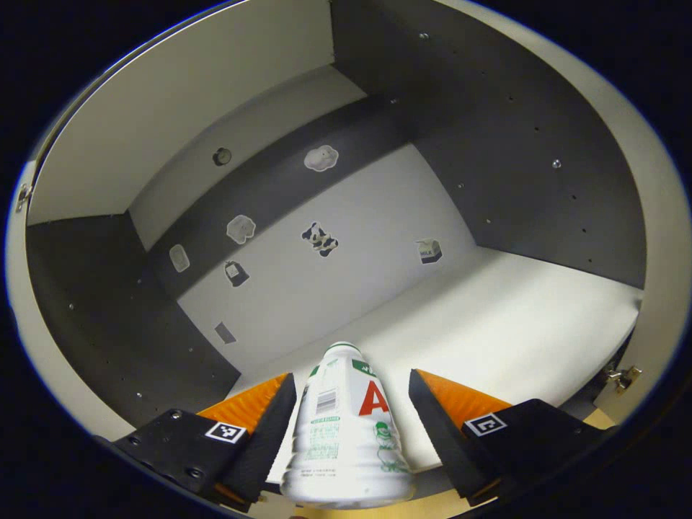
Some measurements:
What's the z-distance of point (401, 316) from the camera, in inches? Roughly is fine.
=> 12 inches
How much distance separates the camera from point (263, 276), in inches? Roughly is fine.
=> 14 inches
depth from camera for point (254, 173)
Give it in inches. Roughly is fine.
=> 13 inches
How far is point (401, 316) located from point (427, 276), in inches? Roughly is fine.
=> 4 inches
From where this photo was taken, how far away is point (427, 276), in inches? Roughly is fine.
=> 14 inches
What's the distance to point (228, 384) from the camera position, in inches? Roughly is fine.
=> 13 inches
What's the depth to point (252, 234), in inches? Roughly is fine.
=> 14 inches
